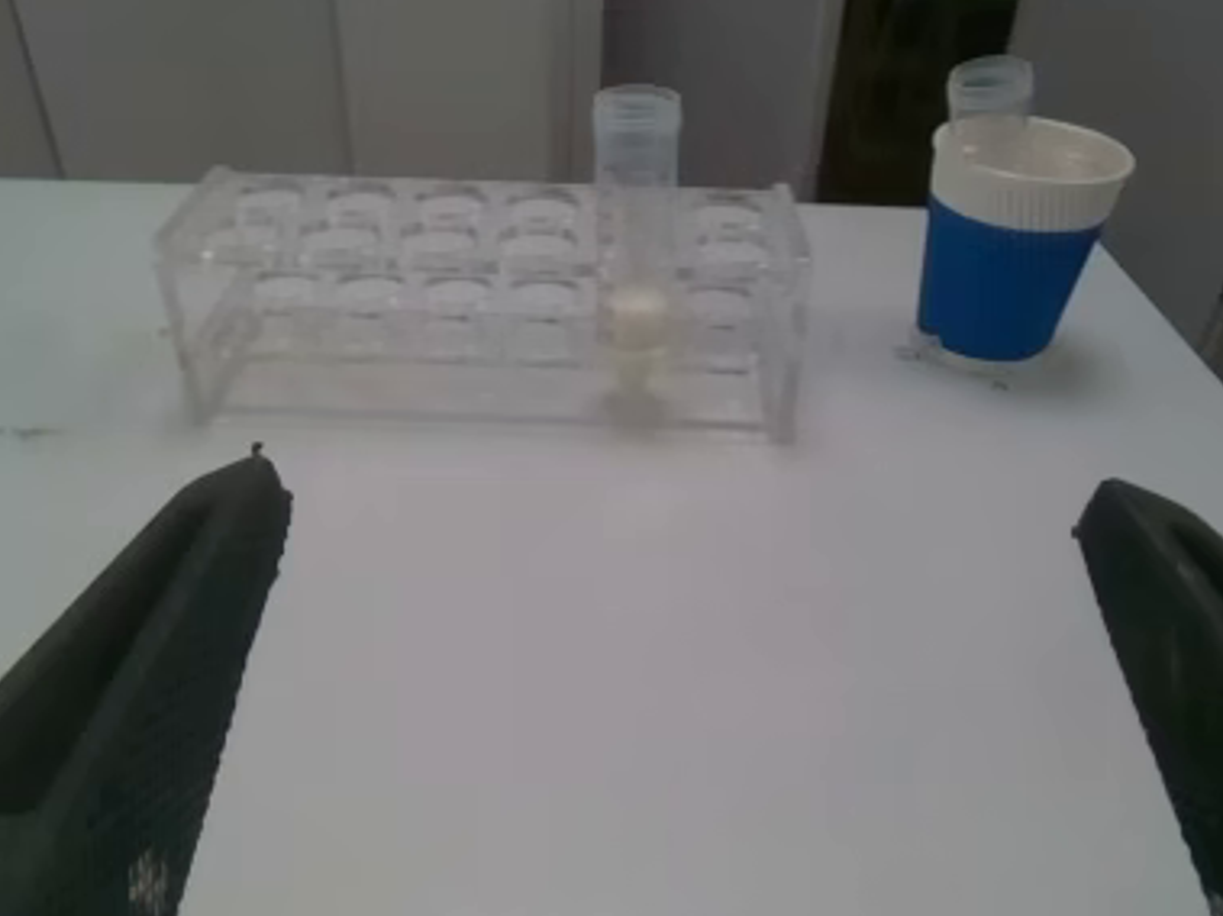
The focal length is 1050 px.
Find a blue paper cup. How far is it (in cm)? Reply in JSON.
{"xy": [1014, 220], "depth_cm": 40.5}
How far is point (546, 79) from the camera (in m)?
1.038
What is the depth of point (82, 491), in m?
0.378
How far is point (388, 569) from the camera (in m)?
0.350
